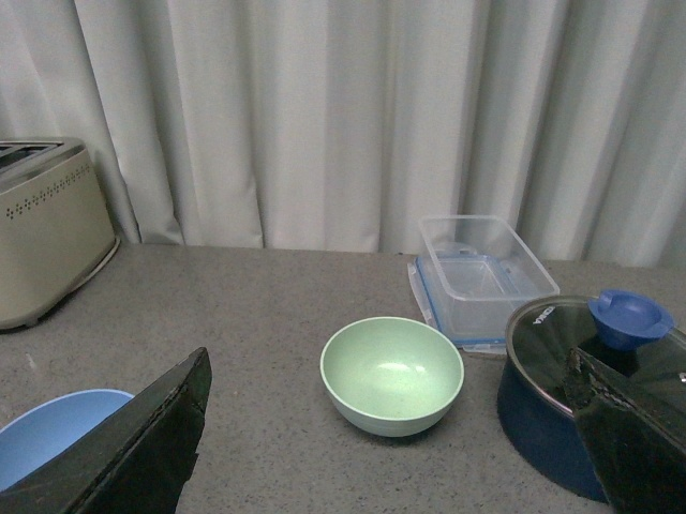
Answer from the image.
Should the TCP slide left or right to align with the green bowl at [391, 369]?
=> right
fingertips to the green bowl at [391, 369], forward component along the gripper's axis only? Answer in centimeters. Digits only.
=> 26.4
